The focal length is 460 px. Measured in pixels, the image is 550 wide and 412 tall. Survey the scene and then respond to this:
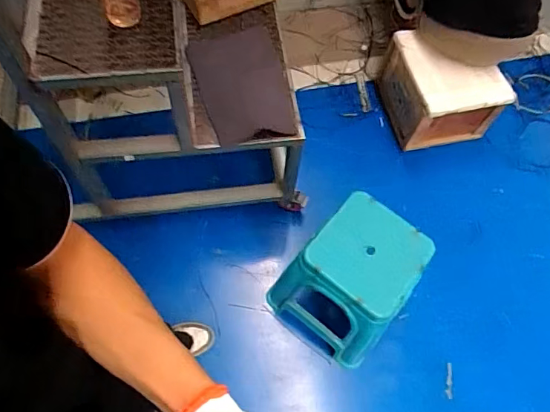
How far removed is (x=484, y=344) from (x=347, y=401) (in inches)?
19.75

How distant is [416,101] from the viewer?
1.548 meters

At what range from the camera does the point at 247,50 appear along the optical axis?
134.3 centimetres

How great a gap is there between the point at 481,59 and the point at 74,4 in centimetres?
129.4

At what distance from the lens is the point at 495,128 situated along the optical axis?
1801 mm

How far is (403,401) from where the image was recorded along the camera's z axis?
1437mm

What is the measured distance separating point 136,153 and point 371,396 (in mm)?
1010

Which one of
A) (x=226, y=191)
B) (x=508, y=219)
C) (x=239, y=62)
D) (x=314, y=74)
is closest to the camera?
(x=239, y=62)

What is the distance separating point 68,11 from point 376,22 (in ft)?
4.445

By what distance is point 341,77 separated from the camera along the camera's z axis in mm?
1891

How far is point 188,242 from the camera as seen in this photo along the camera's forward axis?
1.562 m

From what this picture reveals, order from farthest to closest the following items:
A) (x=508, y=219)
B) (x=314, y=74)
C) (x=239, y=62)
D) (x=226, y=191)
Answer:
1. (x=314, y=74)
2. (x=508, y=219)
3. (x=226, y=191)
4. (x=239, y=62)

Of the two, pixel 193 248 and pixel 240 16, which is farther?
pixel 193 248

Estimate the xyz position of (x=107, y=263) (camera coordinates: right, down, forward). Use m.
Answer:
(-0.163, 0.057, 0.450)

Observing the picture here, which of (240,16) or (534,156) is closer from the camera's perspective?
(240,16)

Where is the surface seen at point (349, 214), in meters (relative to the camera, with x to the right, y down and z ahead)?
(0.200, 0.024, 1.211)

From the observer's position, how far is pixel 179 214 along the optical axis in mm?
1572

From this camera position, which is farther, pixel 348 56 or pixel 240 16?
pixel 348 56

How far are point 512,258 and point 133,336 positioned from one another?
1575 mm

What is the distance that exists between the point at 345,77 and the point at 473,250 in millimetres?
853

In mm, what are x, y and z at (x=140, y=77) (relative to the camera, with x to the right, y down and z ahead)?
(-275, -264, 938)

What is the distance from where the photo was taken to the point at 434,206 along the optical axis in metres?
1.735

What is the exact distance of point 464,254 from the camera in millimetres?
1639
